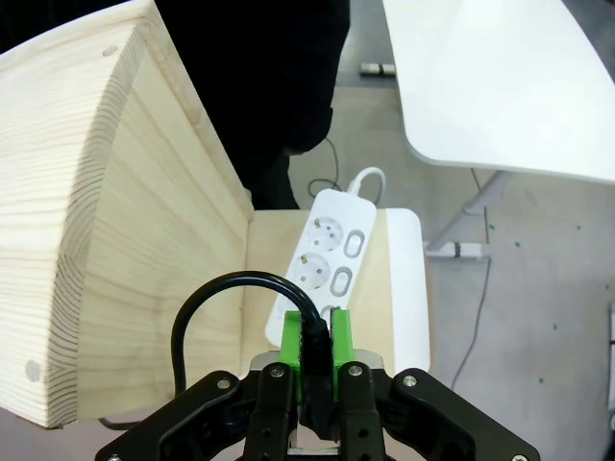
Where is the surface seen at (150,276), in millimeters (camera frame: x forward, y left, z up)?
(171, 83, -20)

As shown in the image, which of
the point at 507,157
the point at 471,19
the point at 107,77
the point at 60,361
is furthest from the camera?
the point at 471,19

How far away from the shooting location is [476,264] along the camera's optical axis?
4.233 ft

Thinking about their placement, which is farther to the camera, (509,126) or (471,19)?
(471,19)

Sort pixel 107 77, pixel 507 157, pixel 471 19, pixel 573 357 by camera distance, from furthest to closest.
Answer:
pixel 573 357 → pixel 471 19 → pixel 507 157 → pixel 107 77

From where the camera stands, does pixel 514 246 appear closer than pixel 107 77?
No

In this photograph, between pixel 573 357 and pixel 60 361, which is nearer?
pixel 60 361

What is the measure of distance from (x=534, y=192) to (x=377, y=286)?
1.417 meters

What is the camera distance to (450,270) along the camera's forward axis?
129.0 centimetres

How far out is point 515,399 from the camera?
3.659 feet

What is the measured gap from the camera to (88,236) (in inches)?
4.61

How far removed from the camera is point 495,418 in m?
1.102

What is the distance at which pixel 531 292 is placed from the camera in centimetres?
123.7

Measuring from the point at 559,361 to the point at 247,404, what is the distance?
1584 mm

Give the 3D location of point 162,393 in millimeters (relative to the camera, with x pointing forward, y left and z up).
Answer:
(174, 84, -89)

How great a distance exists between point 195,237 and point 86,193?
124mm

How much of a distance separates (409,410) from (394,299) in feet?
0.941

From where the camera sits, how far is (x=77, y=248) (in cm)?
11.0

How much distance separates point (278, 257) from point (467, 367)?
112.0 cm

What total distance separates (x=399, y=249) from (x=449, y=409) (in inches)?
12.36

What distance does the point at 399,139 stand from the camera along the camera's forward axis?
4.846 ft

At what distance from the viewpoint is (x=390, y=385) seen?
10.0 centimetres

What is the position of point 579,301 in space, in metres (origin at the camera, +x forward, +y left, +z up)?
(1.205, -1.224, -0.284)
